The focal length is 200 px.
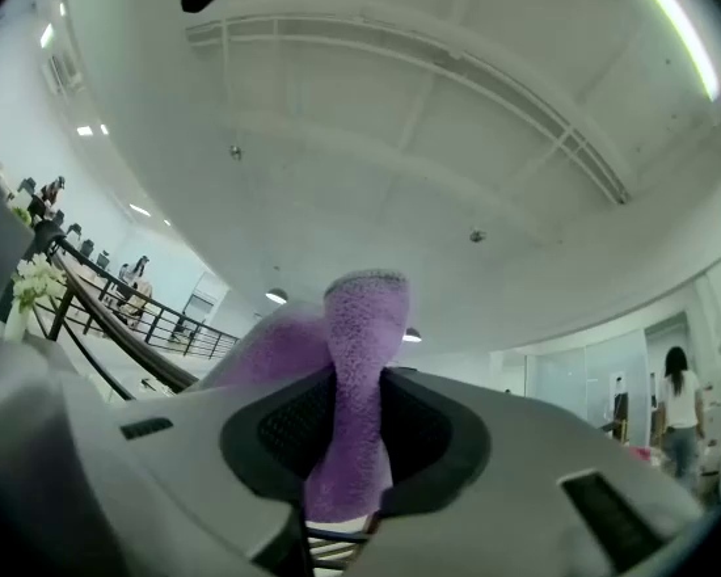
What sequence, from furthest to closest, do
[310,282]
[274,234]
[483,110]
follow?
1. [310,282]
2. [274,234]
3. [483,110]

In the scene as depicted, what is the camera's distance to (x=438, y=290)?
4357mm

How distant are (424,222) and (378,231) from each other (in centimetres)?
82.7

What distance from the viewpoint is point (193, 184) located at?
2.188m

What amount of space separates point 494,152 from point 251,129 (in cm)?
309.3

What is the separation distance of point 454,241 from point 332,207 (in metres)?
2.126

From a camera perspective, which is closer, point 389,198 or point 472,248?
point 389,198

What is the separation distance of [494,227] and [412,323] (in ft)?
12.181

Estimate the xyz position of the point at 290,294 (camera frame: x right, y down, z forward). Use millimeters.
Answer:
(-2249, 213, 6134)

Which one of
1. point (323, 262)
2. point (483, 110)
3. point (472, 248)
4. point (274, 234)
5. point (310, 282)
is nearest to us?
point (483, 110)

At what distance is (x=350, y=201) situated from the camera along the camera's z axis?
2871 millimetres

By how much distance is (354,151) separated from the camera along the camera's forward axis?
210.5cm

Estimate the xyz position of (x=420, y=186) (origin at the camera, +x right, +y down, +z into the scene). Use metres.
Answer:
(0.796, -1.329, 2.328)

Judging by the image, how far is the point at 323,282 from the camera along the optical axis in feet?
17.370

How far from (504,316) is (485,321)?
0.430 m

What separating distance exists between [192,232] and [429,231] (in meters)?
4.202

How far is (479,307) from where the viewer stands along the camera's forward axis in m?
3.645

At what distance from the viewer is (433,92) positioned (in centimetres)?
129.0

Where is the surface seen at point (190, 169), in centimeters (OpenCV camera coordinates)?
(-248.1, -165.4, 199.9)

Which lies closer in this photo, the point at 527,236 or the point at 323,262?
the point at 527,236

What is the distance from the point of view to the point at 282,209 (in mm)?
3137

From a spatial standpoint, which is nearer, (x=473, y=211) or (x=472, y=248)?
(x=473, y=211)

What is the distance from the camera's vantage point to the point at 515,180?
5.936 feet
